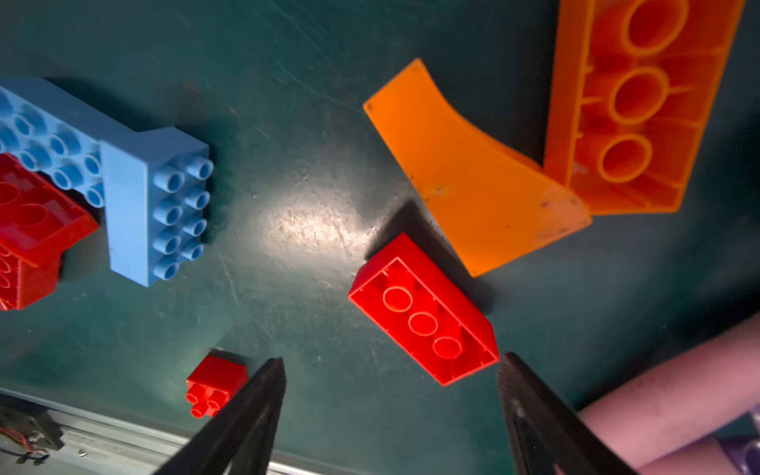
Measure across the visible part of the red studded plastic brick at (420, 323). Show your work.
Real size ≈ 3.6 cm
Edges: (399, 344), (457, 287)
Size in the image = √((457 - 399)² + (344 - 287)²) = 81 px
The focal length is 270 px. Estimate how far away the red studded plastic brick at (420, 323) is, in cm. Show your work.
Distance = focal length × real size / size in the image = 270 × 3.6 / 81 = 12.0 cm
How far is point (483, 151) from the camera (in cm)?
7.6
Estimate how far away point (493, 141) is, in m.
0.078
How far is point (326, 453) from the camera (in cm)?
22.2
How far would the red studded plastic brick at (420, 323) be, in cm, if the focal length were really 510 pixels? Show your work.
Distance = focal length × real size / size in the image = 510 × 3.6 / 81 = 22.7 cm
